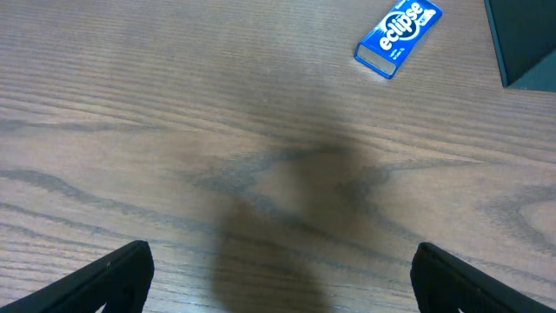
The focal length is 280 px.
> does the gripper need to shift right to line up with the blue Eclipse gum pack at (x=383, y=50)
yes
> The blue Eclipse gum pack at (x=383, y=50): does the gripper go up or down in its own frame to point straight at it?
It's up in the gripper's frame.
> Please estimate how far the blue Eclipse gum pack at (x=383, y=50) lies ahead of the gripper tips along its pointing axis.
17.0 cm along the approach axis.
